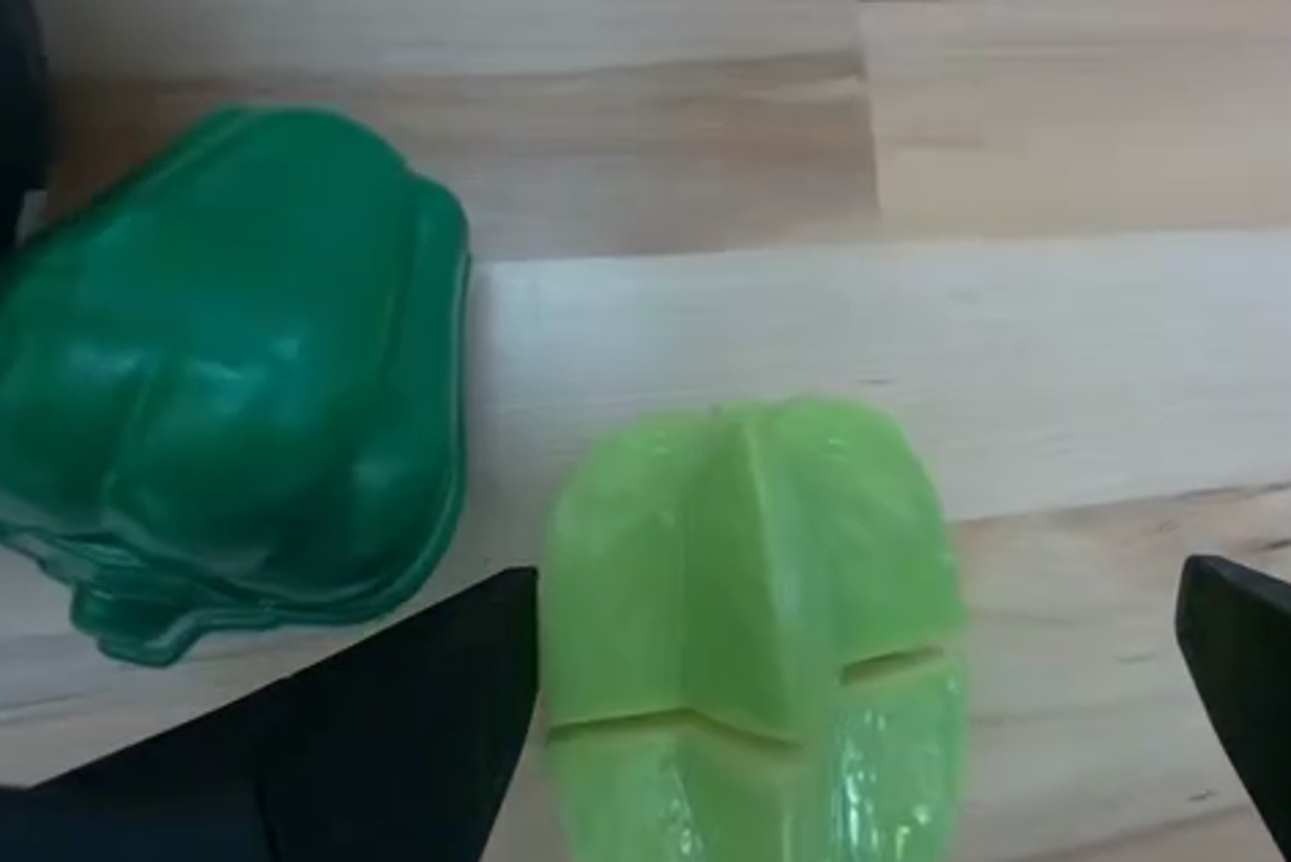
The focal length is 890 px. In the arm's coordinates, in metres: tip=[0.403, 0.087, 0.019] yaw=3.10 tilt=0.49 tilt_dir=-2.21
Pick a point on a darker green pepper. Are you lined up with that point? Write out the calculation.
Darker green pepper: pixel (206, 370)
Where the gripper would land: (858, 601)
Error right in the image ≈ -0.067 m
Error up in the image ≈ 0.024 m
Image right, in the arm's axes = (cos(yaw), sin(yaw)) = (cos(3.10), sin(3.10)) = (-0.999, 0.042)
Image up, in the arm's axes = (-sin(yaw), cos(yaw)) = (-0.042, -0.999)
Move = error right × image right + error up × image up = -0.067 × (-0.999, 0.042) + 0.024 × (-0.042, -0.999) = (0.066, -0.027) m
Goal = tip + move = (0.403, 0.087) + (0.066, -0.027) = (0.469, 0.060) m
Length of the move = √(0.066² + (-0.027)²) = 0.071 m
Lined up (within 0.02 m)? 0.071 ≥ 0.02, so no
